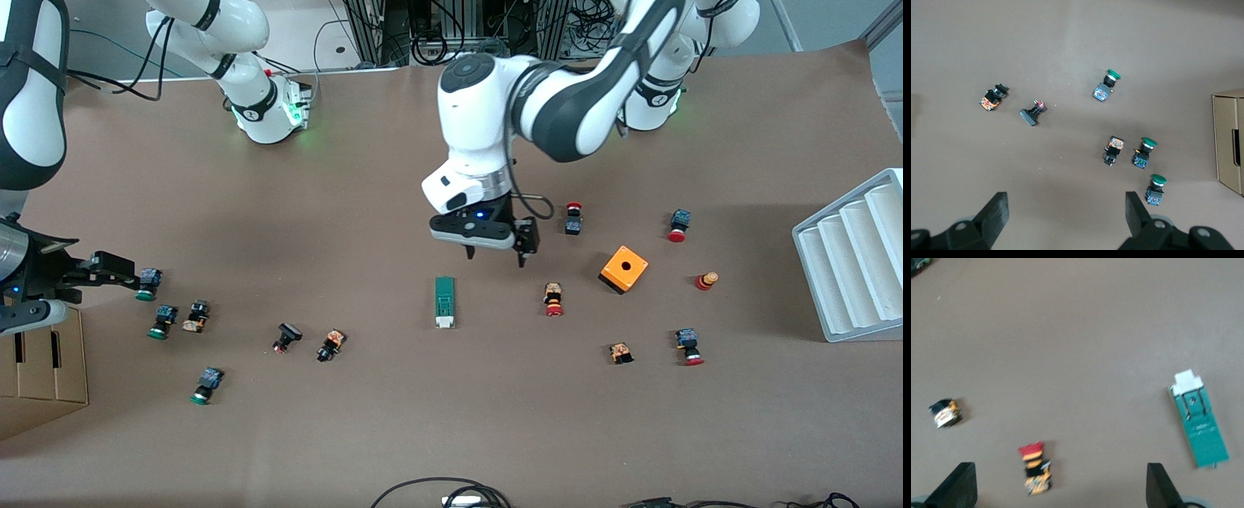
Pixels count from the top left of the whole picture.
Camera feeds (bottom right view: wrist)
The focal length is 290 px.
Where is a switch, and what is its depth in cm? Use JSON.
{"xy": [1201, 418], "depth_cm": 39.3}
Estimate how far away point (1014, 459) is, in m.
0.482
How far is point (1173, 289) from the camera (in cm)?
45.8
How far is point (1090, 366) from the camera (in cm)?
47.3
